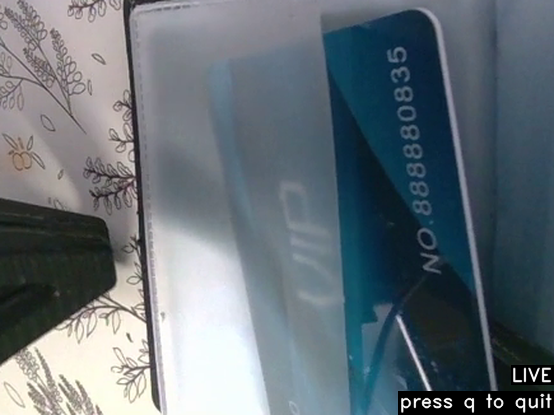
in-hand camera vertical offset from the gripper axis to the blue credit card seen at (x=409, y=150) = up: 3.7 centimetres
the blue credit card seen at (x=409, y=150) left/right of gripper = right
